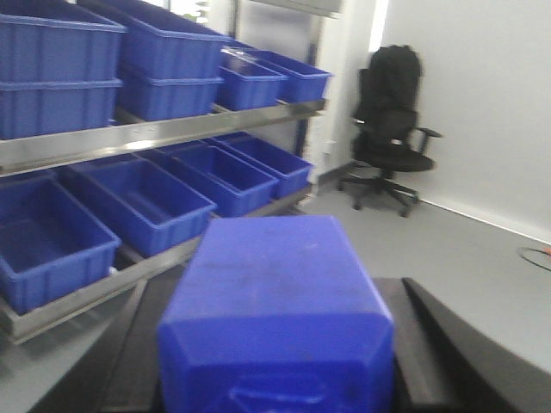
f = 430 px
Which is closer to where the photo was taken from, pixel [390, 258] or the stainless-steel bin shelf near [172, 134]?
=> the stainless-steel bin shelf near [172, 134]
What's the depth of pixel [307, 82] in this frame? I need it in cm. Roughly is fine. Don't use digits.
=> two hundred fifteen centimetres
Any idea how far the stainless-steel bin shelf near [172, 134] is from pixel [65, 129]? I need it in cm. Roughly is fine. Don't use digits.
=> thirty-three centimetres
distance from camera to pixel [65, 129]? I need it in cm. Roughly is fine. Don't use digits.
=> one hundred fifteen centimetres
Under 500 centimetres from the camera, pixel [301, 110]?
=> yes
How much farther into the scene does pixel [184, 228] lie than pixel [388, 373]? I need it in cm. Roughly is fine. Don't use digits.
=> one hundred forty-eight centimetres
From the camera, how far is pixel [82, 361]? I need it in cm. Roughly is fine. Don't use digits.
=> eight centimetres
